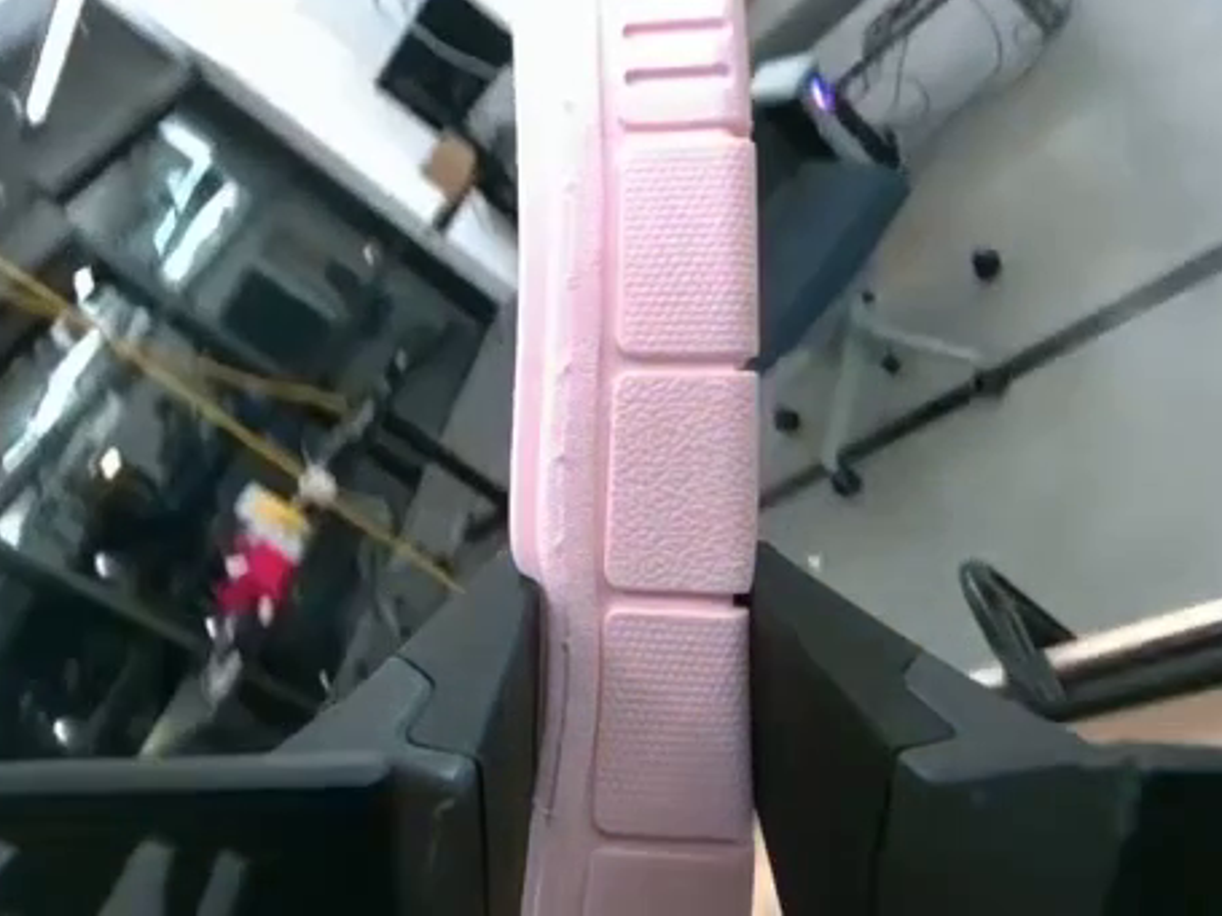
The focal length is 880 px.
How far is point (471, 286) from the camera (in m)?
4.640
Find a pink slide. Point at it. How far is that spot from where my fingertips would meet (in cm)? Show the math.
Where the fingertips would meet: pixel (641, 587), depth ≈ 10.9 cm
Pink slide: pixel (632, 463), depth ≈ 9.2 cm
Forward = object depth - fingertip depth = 9.2 - 10.9 = -1.7 cm
Right of the fingertips ≈ -0.3 cm
Down from the fingertips ≈ -1.6 cm
Total distance = √(forward² + right² + down²) = √((-1.7)² + (-0.3)² + (-1.6)²) = 2.4 cm
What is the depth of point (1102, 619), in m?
1.400
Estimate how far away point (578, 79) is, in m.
0.096
